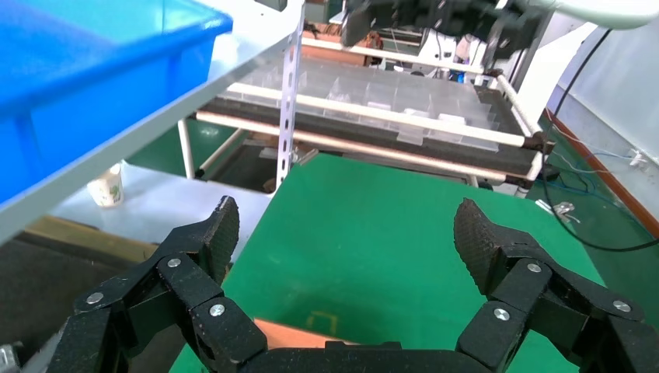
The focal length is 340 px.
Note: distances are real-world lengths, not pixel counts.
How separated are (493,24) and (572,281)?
0.199 meters

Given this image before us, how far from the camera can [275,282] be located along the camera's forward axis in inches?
17.98

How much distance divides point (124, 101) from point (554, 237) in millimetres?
660

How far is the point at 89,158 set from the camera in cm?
19.5

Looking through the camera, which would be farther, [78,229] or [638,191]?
[638,191]

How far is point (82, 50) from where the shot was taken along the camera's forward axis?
309 millimetres

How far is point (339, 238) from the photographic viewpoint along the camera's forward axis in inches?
21.18

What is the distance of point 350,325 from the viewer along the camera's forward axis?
416 mm

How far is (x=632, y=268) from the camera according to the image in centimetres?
167.7

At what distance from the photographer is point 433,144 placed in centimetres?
85.5

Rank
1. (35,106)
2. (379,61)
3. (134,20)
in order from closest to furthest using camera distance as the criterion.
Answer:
(35,106) → (134,20) → (379,61)

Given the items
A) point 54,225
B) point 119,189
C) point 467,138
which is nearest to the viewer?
point 54,225

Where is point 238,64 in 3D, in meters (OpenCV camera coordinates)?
(-0.098, -0.135, 0.360)

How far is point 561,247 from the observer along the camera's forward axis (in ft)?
1.865

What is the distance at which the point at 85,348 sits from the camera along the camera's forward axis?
76 millimetres

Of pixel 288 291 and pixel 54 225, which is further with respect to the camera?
pixel 54 225

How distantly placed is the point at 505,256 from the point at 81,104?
0.707ft

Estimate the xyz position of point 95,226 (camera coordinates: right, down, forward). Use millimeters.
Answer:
(-444, 68, 635)

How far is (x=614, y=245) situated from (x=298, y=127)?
1.886 meters

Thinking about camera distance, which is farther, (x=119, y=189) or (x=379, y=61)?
(x=379, y=61)

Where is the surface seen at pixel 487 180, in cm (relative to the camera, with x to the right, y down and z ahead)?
(43.1, -2.8, 92.5)

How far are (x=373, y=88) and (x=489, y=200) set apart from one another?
522 millimetres

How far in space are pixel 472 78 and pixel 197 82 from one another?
1323 mm
